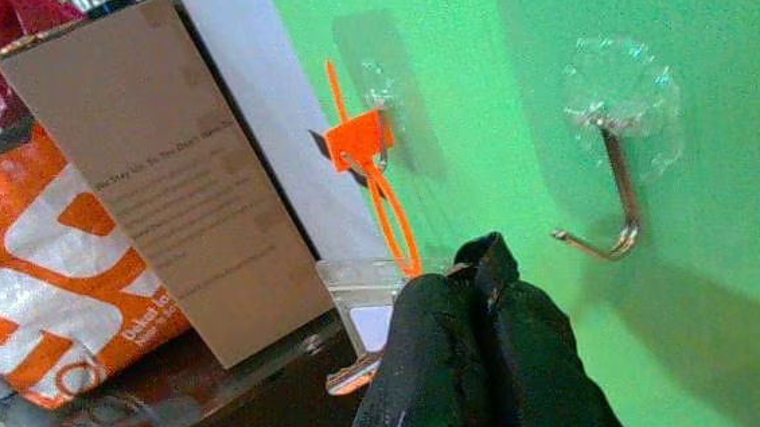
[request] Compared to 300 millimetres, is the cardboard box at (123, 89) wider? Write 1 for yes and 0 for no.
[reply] 0
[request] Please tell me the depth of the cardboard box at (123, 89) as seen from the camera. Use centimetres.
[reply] Roughly 51.7 centimetres from the viewpoint.
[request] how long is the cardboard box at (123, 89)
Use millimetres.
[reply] It's 381 millimetres long.
